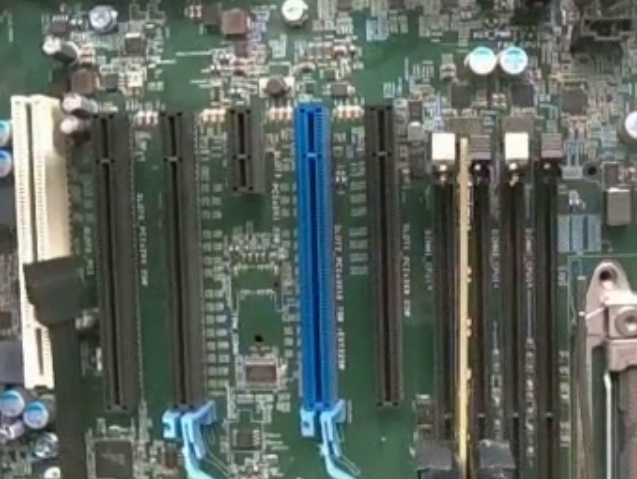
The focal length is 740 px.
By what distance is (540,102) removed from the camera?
213 mm

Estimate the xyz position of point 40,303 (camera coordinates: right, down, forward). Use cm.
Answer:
(-7.6, 1.8, 21.5)

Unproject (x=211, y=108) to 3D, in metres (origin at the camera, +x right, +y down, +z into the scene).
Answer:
(-0.032, -0.040, 0.229)

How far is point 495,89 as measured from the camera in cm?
21.5

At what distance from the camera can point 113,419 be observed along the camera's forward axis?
0.240 m

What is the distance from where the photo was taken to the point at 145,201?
23.3 cm

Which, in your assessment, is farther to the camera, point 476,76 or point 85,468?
point 85,468

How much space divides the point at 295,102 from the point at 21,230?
0.087 metres

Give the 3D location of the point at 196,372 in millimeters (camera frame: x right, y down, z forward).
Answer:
(-36, 40, 228)

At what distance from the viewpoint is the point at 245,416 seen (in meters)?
0.233

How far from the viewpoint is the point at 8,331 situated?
24.2 cm

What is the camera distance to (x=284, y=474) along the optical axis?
0.762 feet

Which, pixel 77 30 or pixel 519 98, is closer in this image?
pixel 519 98

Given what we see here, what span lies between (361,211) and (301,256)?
0.074ft

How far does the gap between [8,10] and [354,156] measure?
114mm

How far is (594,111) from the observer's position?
21.1 cm

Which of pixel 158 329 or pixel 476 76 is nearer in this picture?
pixel 476 76

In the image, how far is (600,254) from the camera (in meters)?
0.213

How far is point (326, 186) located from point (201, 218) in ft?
0.133

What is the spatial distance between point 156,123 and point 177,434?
9.3cm

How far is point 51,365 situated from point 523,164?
14.6cm
